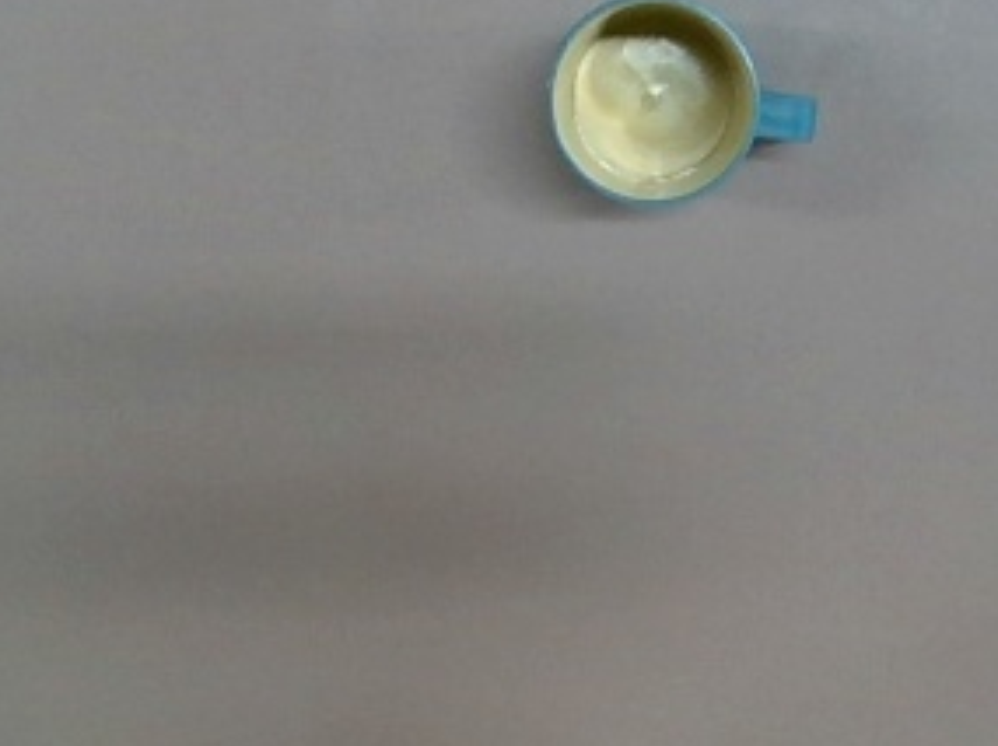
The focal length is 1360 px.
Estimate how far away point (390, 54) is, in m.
0.617
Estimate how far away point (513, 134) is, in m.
0.623
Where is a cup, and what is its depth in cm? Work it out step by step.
Location: (663, 103)
Opposite edges: (560, 145), (745, 52)
Span in the image = sqrt((745 - 560)**2 + (145 - 52)**2) = 207 px
Actual span ~ 8.9 cm
Depth = focal length * actual span / span in the image = 1360 * 8.9 / 207 = 58.5 cm
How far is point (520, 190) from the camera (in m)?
0.628
